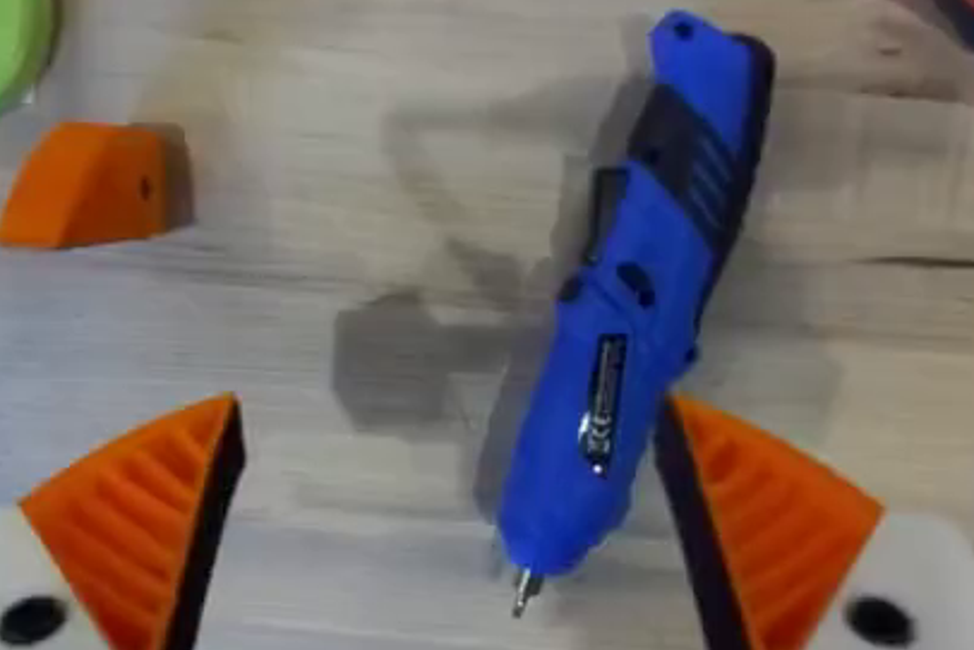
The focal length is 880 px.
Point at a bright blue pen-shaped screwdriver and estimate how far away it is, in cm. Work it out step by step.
Pixel: (627, 329)
Edges: (545, 576), (717, 29)
Size in pixels = √((717 − 545)² + (576 − 29)²) = 573 px
Real size ≈ 19.9 cm
Distance = focal length × real size ÷ size in pixels = 880 × 19.9 ÷ 573 = 30.6 cm
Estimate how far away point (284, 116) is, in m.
0.331
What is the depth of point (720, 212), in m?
0.297
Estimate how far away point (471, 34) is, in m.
0.322
